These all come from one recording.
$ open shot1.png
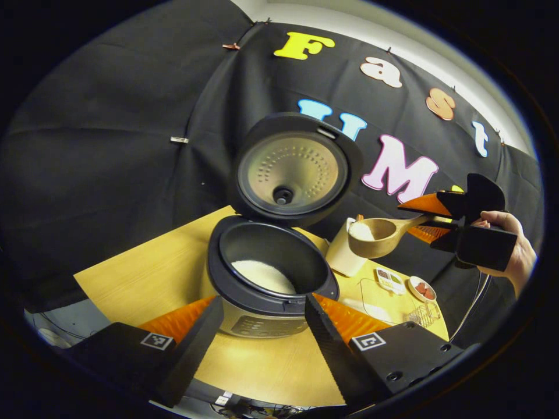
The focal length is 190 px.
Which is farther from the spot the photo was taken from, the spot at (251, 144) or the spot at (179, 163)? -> spot at (179, 163)
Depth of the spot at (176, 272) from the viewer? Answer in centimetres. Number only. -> 34.0
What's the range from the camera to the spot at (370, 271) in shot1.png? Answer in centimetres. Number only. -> 67.5
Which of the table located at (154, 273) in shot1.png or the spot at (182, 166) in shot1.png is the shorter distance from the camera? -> table located at (154, 273) in shot1.png
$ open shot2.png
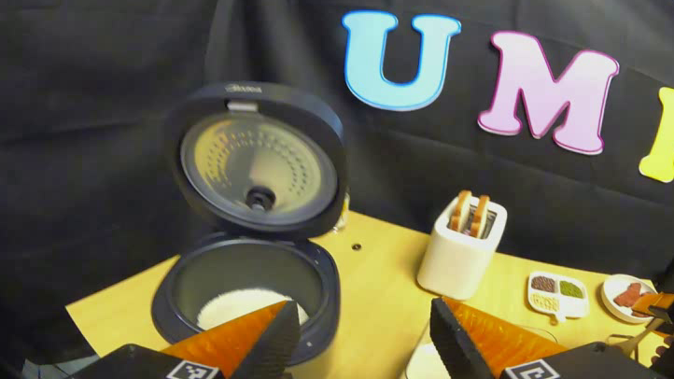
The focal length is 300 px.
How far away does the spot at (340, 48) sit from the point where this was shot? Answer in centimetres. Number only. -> 77.6
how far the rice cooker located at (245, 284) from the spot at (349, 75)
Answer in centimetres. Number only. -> 66.7
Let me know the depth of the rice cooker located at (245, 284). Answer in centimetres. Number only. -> 44.0
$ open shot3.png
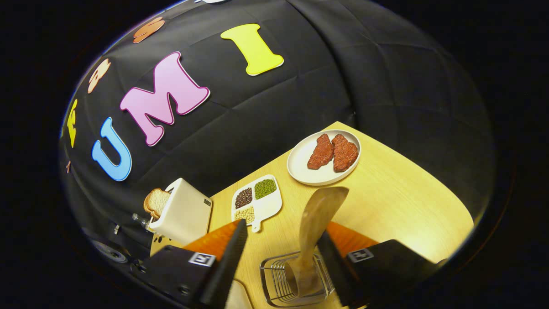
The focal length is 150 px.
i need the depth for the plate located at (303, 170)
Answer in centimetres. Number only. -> 39.0
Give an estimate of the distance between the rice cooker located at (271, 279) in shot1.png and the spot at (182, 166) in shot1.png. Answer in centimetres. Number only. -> 78.4
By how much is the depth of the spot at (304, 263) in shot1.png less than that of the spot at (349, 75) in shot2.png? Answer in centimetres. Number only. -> 41.9
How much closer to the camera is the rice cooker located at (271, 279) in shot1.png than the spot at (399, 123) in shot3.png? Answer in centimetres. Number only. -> 17.1
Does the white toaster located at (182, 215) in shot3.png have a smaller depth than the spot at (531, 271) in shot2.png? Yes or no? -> yes
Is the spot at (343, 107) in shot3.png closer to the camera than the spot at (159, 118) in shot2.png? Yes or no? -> yes
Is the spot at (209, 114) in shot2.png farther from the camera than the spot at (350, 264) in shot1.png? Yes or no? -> no
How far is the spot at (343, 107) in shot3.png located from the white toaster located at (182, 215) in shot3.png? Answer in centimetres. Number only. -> 87.9
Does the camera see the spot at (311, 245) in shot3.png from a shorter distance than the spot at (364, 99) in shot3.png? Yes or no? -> yes
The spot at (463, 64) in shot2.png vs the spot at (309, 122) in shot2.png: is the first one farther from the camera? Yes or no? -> yes
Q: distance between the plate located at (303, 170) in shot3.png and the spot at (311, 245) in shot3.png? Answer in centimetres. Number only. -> 29.7
